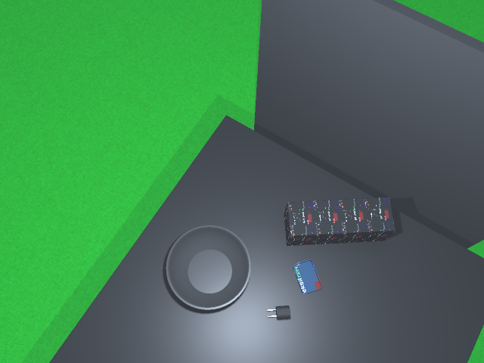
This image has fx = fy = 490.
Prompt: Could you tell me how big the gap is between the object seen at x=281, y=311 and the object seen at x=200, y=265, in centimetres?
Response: about 6.7 centimetres

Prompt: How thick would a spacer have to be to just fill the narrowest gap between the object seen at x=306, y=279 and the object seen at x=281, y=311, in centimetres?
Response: about 4.1 centimetres

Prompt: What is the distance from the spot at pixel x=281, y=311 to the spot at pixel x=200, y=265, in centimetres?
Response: about 20.1 centimetres

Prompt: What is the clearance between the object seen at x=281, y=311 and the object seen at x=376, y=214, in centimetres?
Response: about 13.0 centimetres

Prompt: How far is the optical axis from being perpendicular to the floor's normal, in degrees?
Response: about 69°

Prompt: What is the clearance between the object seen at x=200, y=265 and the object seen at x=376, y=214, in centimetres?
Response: about 9.0 centimetres

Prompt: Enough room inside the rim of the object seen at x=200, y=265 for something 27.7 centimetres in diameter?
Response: nope

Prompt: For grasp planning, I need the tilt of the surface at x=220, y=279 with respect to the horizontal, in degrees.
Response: about 0°

